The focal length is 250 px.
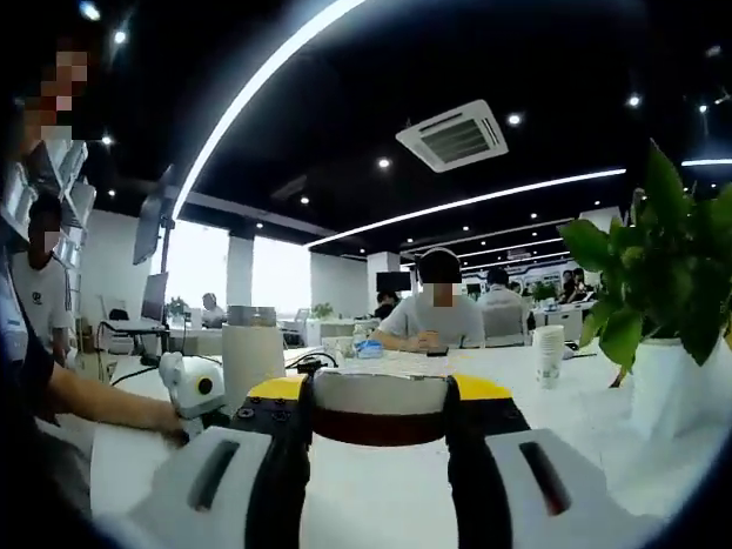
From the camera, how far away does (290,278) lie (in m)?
5.33

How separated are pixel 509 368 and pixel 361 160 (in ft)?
9.98

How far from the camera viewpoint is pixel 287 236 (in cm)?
526.8

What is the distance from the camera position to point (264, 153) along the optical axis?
273.4cm

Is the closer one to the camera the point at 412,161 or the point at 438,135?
the point at 438,135

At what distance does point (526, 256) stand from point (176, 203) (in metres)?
6.84

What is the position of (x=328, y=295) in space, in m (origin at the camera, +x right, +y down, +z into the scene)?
(-0.843, 0.476, 5.523)

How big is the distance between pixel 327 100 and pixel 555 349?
2599mm

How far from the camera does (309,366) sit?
0.65 m

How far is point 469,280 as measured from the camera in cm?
511.1

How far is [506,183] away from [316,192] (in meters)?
3.08

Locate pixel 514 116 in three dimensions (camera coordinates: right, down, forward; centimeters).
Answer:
(160.7, -171.2, 193.9)

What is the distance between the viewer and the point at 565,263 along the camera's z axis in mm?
4328

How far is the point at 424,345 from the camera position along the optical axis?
105.2 centimetres

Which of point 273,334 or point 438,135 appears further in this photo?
point 438,135

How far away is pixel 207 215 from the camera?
3.99 m

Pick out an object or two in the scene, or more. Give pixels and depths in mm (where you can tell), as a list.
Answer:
- white pot (663, 380)
- cup lid (381, 403): 85 mm

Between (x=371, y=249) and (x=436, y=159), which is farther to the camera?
(x=371, y=249)
